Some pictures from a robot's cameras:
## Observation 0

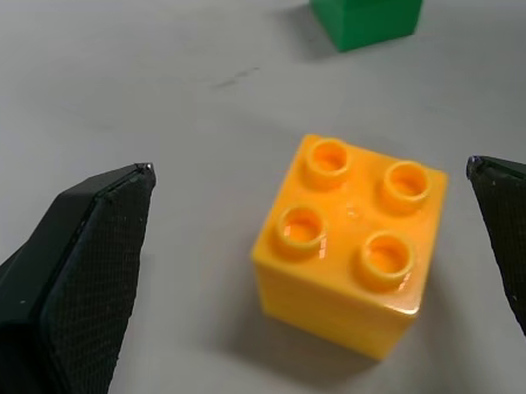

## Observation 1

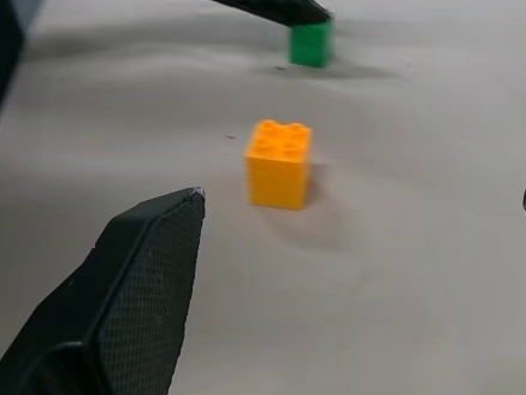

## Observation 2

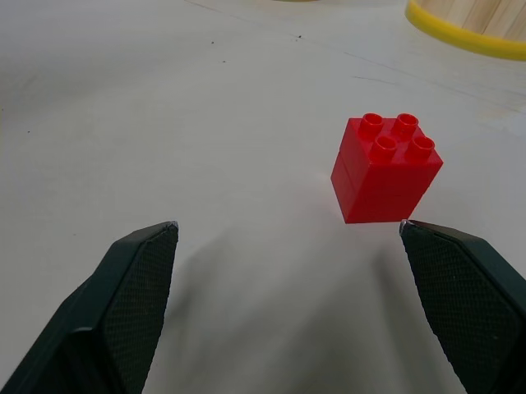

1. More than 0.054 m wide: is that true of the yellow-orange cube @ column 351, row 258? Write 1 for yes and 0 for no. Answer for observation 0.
0
